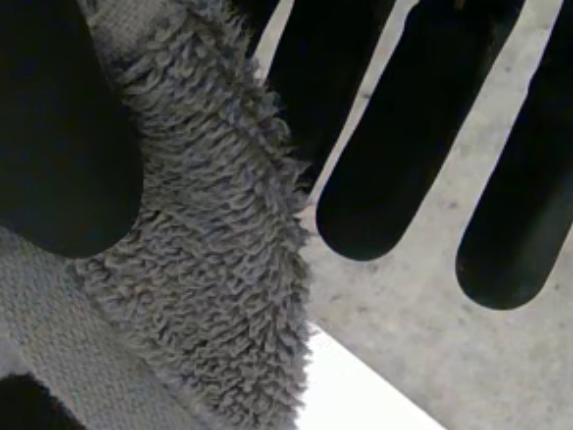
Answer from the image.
### What depth would a depth sensor at the camera report for the spot at (507, 67)? A rough figure will do.
I'd estimate 57 cm.

### which is nearer, the spot at (515, 34) or the spot at (336, 423)
The spot at (336, 423) is closest.

### If I'm looking through this camera, how far away is the spot at (497, 150)? A rough figure will do.
Roughly 58 cm.

### Find the distance between the spot at (501, 120) and the camera. A rough figure will do.
Roughly 57 cm from the viewpoint.

